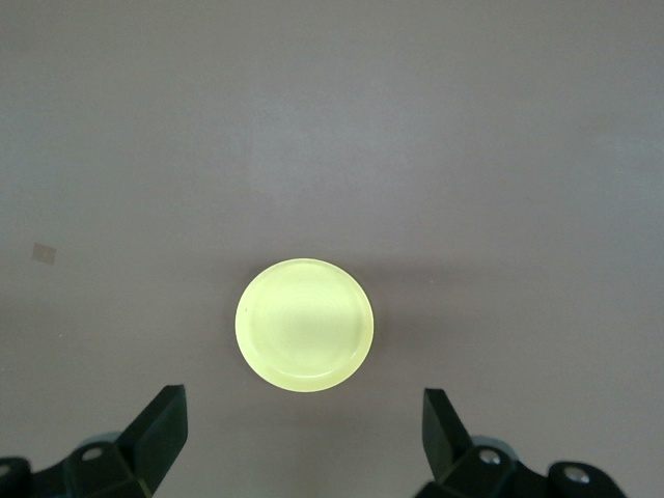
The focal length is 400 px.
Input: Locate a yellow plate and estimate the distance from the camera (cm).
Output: (305,325), 55.1 cm
